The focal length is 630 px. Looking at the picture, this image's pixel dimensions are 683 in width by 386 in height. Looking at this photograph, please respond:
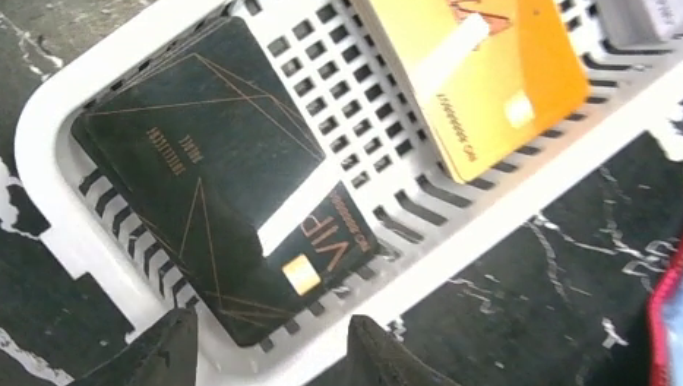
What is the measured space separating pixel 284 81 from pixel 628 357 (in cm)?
19.1

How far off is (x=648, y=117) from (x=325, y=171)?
10.6 cm

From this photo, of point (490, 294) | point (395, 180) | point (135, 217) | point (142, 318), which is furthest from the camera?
point (490, 294)

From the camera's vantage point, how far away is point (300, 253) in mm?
193

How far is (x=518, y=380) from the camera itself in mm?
259

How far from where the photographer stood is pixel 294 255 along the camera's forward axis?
0.193m

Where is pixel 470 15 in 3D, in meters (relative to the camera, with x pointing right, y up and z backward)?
(0.038, 0.053, -0.201)

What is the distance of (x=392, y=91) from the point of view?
21.4 centimetres

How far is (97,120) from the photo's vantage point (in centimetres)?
17.1

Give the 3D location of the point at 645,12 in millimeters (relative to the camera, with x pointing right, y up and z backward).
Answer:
(100, 59, -226)

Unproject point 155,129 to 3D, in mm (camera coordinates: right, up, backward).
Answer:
(-53, 18, -177)

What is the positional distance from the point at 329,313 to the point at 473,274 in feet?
0.239

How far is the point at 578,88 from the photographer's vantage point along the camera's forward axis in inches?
8.56

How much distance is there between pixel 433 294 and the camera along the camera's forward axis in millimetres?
240

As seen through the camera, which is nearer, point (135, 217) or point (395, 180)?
point (135, 217)

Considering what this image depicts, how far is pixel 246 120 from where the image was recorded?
186mm

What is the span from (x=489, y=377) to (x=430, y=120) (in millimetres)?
114

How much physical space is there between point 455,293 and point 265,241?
0.088 m

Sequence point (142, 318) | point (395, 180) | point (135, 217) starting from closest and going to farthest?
point (142, 318), point (135, 217), point (395, 180)

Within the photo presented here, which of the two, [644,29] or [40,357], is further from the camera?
[644,29]

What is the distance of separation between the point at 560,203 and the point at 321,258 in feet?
0.356

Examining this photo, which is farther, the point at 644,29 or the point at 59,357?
the point at 644,29

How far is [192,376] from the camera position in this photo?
13.8 cm
